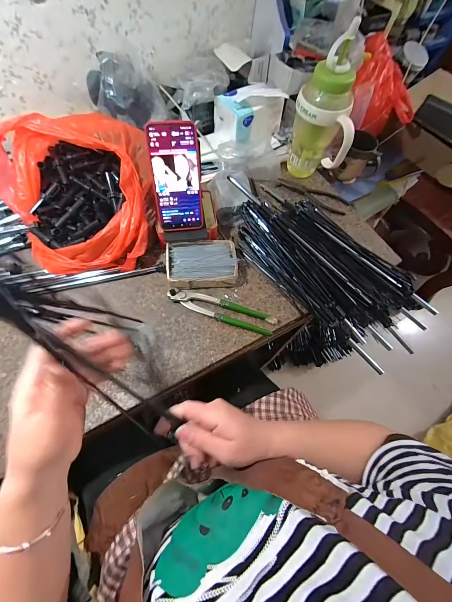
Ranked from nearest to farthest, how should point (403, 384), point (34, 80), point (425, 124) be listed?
point (34, 80) < point (425, 124) < point (403, 384)

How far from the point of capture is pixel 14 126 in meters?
0.425

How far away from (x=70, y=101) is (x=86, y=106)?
32 mm

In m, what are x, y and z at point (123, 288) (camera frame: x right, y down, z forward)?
(-0.191, -0.022, 0.488)

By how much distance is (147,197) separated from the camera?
48.0cm

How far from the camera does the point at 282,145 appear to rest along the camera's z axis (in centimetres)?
66.9

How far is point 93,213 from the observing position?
48.8 centimetres

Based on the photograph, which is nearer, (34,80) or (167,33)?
(34,80)

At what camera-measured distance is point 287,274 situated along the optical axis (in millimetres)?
506

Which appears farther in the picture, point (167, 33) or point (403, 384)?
point (403, 384)

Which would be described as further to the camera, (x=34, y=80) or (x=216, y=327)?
(x=34, y=80)

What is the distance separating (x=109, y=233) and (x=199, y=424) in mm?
346

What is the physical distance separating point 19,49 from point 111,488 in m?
0.835

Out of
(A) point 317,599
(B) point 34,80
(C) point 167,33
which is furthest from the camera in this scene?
(C) point 167,33

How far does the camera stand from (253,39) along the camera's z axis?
0.669m

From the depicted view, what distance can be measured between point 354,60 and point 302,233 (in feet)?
1.388

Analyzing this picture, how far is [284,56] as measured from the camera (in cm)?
59.8

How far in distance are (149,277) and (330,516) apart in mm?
432

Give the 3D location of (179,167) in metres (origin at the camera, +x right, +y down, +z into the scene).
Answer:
(-0.075, -0.216, 0.423)

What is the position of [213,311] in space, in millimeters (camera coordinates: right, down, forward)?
(-22, 20, 481)

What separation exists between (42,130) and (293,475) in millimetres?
612

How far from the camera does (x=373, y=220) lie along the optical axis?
49.97 inches

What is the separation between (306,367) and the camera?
1.231 m
